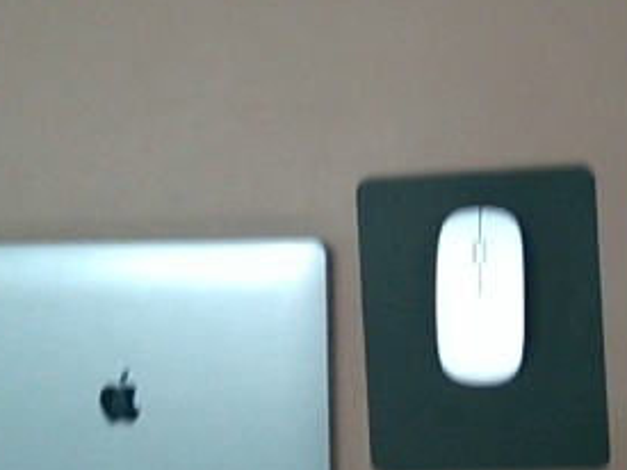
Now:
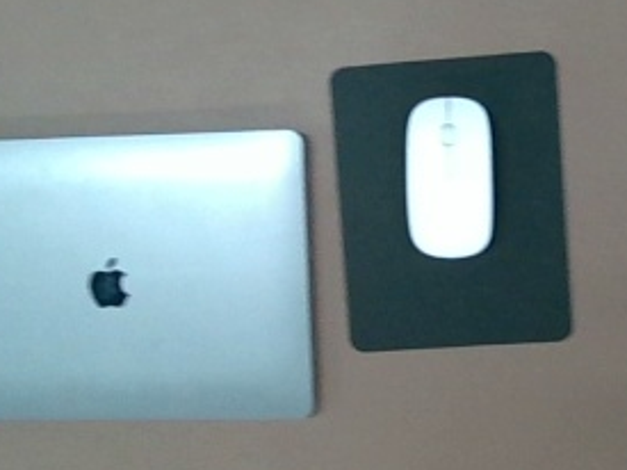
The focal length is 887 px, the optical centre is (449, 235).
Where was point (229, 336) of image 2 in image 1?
[243, 457]
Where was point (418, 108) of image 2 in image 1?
[449, 220]
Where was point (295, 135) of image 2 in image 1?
[318, 247]
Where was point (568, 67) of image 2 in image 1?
[607, 179]
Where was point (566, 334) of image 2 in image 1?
[603, 463]
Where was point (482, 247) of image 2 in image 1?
[513, 368]
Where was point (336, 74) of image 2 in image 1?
[363, 183]
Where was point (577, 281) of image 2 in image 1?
[615, 407]
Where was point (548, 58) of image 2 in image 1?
[586, 170]
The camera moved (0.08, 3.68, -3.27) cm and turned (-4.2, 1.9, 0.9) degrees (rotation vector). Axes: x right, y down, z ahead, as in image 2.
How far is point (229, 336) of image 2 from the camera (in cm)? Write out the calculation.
Same point in image 1: (243, 457)
Lens distortion: small
With the camera's turn undone = (243, 457) rotated by (4.2, -1.9, -0.9) degrees = (218, 394)
Shift in y = 394 - 336 = 58 px
Pixels from centre = 394 - 235 = 159 px
Depth = (focal length * move down - pixels from centre * move ahead) / shift = (887 * 3.68 - 159 * (-3.27)) / 58 = (3264.16 - (-519.93)) / 58 = 3784.09 / 58 = 65.2 cm
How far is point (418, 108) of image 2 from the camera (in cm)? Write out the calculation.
Same point in image 1: (449, 220)
Lens distortion: small
With the camera's turn undone = (449, 220) rotated by (4.2, -1.9, -0.9) degrees = (419, 155)
Shift in y = 155 - 108 = 47 px
Pixels from centre = 155 - 235 = -80 px
Depth = (focal length * move down - pixels from centre * move ahead) / shift = (887 * 3.68 - (-80) * (-3.27)) / 47 = (3264.16 - 261.6) / 47 = 3002.56 / 47 = 63.9 cm
